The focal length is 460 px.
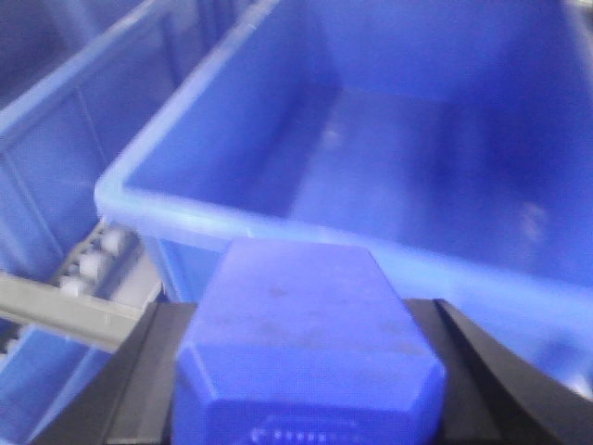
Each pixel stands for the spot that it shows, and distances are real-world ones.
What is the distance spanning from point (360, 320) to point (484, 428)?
0.079 ft

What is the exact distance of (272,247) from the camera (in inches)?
4.22

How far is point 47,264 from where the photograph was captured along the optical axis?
1.546ft

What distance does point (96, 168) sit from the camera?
1.638 ft

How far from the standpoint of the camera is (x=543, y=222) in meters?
0.443

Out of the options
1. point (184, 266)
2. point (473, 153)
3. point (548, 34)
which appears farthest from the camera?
point (473, 153)

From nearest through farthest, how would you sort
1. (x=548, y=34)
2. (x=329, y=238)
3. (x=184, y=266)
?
(x=329, y=238) → (x=184, y=266) → (x=548, y=34)

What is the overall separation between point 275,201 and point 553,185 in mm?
280

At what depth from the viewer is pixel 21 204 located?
0.419 m

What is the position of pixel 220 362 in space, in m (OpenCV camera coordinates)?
(-0.011, 0.022, 0.064)

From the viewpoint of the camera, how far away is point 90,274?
48.3 centimetres

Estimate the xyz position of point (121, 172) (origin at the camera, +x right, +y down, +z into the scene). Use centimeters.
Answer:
(-11.5, -2.1, 30.0)

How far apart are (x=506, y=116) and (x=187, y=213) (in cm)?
48.1

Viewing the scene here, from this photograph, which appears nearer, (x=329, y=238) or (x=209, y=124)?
(x=329, y=238)

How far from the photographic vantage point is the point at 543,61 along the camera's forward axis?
502 mm

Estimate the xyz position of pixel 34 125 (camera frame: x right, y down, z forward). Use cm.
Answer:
(-23.2, -7.0, 40.3)

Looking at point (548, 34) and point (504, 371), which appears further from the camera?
point (548, 34)

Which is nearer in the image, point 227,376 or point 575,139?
point 227,376

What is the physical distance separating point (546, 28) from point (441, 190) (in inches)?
8.25

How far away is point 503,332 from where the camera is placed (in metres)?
0.246

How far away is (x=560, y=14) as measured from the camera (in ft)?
1.573

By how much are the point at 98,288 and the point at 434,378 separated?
48.2 cm

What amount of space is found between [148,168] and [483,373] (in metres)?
0.279
